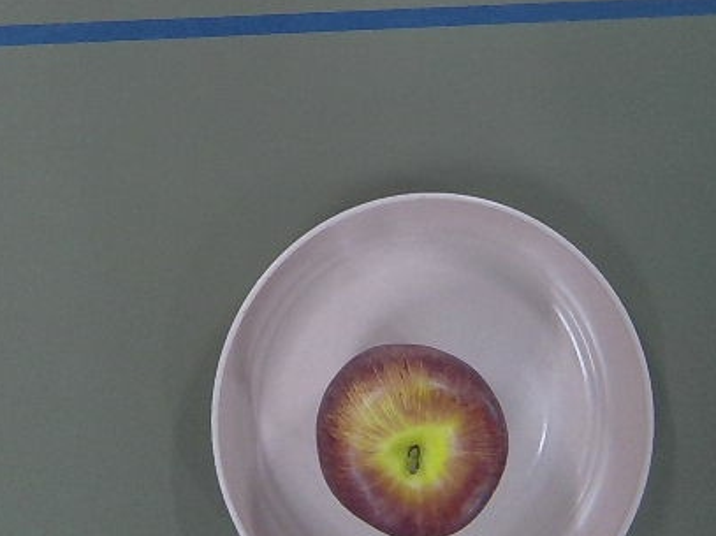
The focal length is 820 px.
Hey, how wide's the apple? Answer in a sentence.
The estimated width of the apple is 3.0 in.

please estimate depth for the plate
Answer in a sentence.
From the lens, the plate is about 15.6 in away.

What distance is the apple from the camera at? Answer in a sentence.
The estimated depth of the apple from the camera is 12.7 in.

